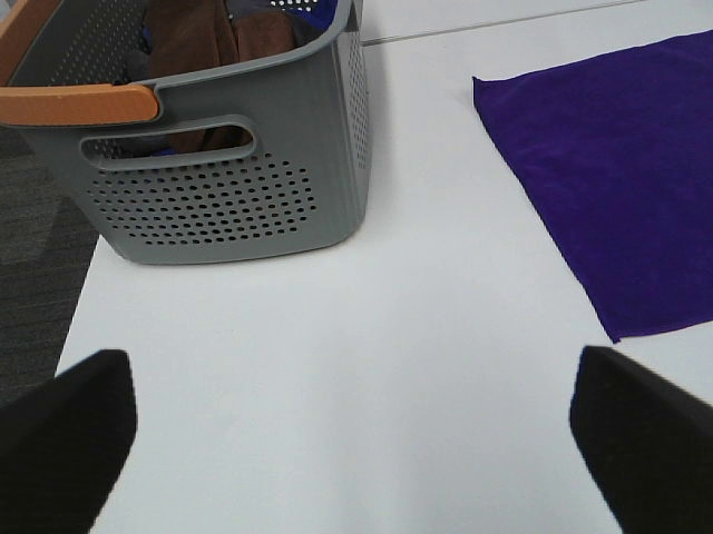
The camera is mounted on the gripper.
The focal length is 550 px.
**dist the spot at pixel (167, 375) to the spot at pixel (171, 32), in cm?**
Roughly 35 centimetres.

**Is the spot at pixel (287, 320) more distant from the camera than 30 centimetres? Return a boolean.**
True

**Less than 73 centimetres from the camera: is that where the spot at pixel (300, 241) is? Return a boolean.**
True

